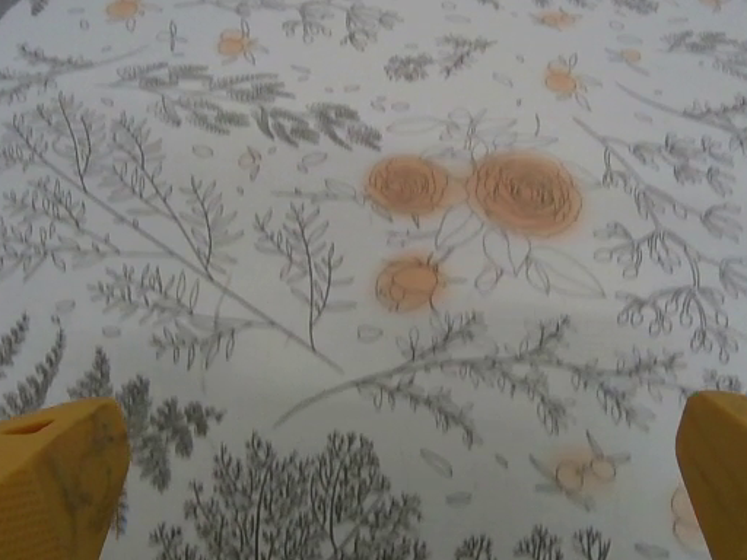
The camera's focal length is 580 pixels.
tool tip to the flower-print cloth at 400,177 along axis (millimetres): 119
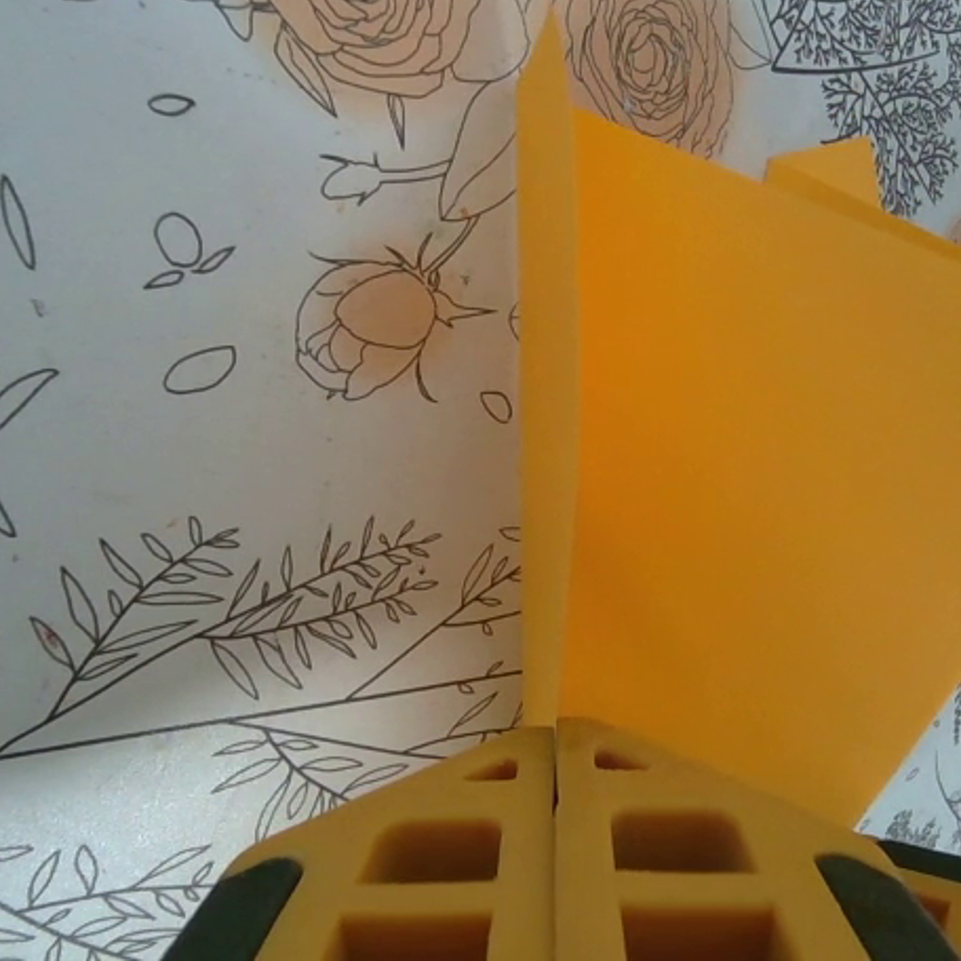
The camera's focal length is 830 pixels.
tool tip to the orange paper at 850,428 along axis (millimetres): 36
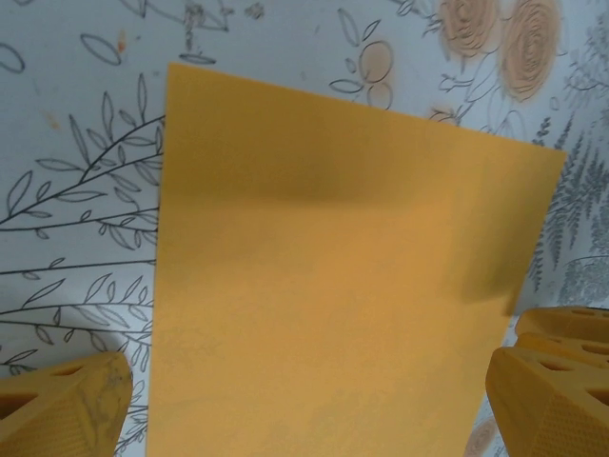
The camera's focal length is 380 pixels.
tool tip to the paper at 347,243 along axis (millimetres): 41
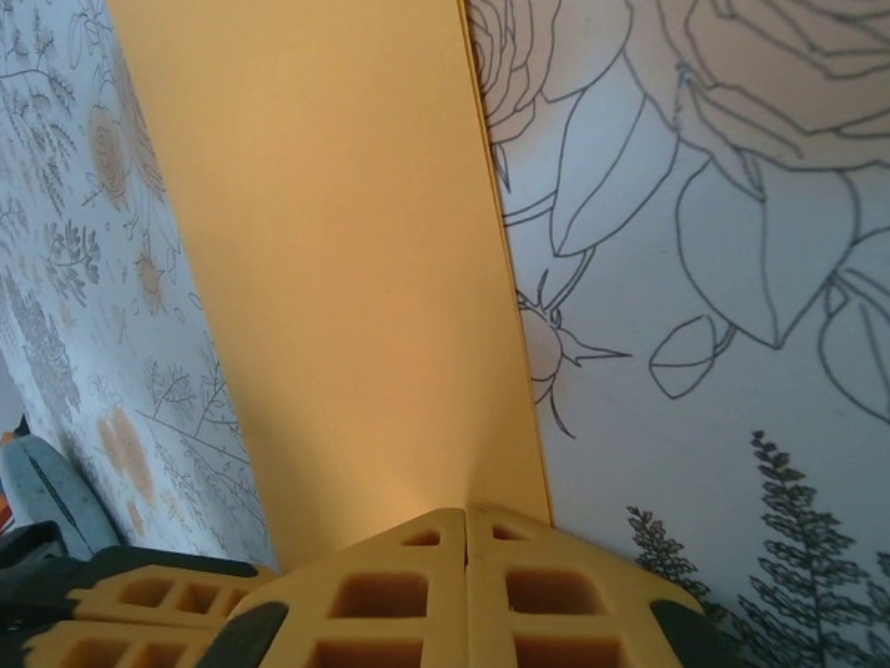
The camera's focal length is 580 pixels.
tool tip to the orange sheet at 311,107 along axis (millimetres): 28
